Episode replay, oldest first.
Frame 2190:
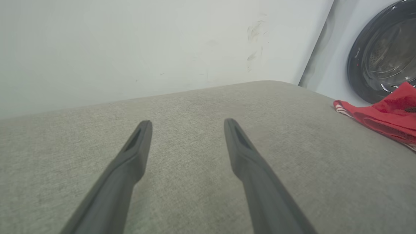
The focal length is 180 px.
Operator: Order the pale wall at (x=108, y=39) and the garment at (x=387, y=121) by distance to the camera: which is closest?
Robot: the garment
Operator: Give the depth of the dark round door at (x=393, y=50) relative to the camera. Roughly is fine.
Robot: 71 cm
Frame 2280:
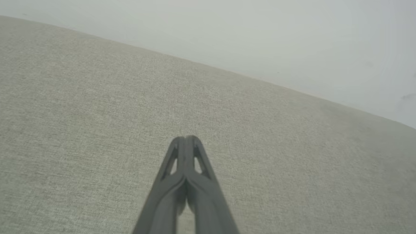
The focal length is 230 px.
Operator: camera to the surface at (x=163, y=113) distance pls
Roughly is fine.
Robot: 28 cm
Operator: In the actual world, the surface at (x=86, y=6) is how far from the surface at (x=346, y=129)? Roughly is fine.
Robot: 63 cm
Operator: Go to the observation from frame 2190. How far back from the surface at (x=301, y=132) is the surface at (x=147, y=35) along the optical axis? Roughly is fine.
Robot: 16 cm
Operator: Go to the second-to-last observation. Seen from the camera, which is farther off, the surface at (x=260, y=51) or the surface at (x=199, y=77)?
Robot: the surface at (x=260, y=51)
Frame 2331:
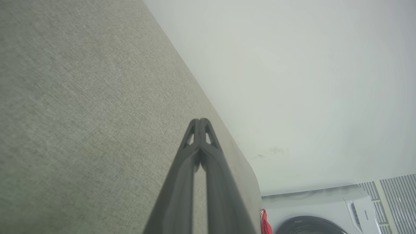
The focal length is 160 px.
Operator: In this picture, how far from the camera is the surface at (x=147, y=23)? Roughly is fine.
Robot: 31 cm
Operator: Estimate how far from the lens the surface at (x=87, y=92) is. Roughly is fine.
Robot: 16 cm
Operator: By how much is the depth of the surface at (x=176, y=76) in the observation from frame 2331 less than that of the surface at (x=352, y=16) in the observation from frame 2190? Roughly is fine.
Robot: 38 cm
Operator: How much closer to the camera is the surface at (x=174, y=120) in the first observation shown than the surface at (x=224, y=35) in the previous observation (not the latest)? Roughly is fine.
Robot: 38 cm
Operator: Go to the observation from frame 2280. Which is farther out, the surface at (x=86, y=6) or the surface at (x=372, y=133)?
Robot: the surface at (x=86, y=6)
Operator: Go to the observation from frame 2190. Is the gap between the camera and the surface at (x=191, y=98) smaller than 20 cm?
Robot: no
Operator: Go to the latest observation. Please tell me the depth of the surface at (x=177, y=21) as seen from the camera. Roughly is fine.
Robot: 53 cm
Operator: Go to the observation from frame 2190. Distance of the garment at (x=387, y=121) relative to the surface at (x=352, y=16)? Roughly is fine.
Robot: 66 cm
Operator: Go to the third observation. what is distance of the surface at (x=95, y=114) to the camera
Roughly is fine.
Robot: 16 cm
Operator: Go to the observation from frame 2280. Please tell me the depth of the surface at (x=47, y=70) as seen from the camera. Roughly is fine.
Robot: 28 cm
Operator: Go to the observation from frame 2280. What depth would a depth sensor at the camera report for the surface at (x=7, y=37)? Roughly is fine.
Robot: 32 cm
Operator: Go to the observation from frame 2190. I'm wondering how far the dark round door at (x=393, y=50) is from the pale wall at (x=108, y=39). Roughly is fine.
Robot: 101 cm
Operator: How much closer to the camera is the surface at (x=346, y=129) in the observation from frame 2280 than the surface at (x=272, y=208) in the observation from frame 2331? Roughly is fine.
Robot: 68 cm
